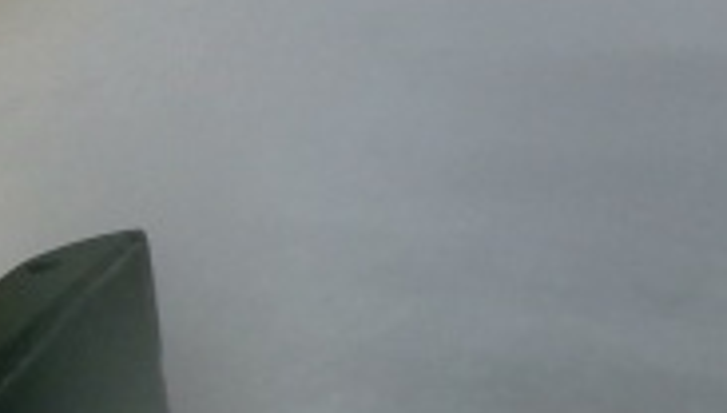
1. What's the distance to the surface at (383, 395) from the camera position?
Roughly 13.6 cm.
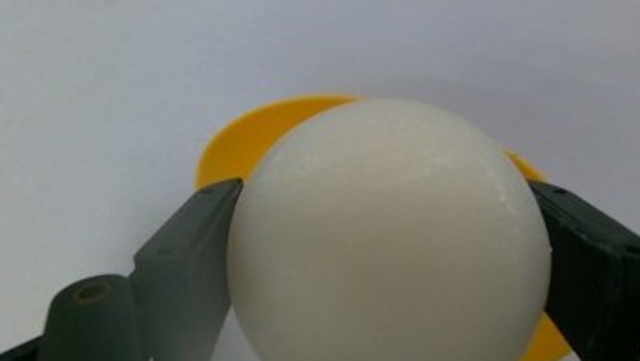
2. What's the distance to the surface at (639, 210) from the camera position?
Roughly 15.5 cm.
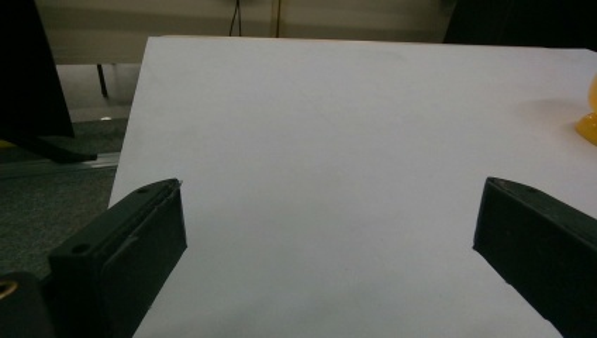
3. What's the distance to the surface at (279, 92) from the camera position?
Roughly 31.1 cm.
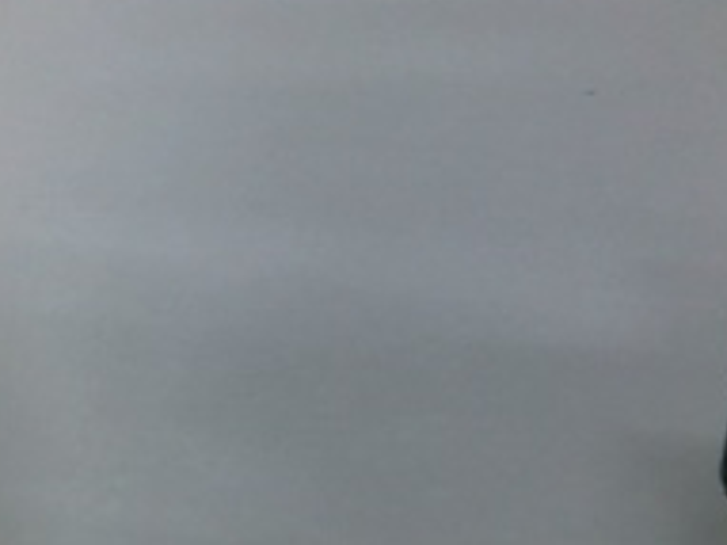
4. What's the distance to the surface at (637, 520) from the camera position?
Roughly 11.5 cm.
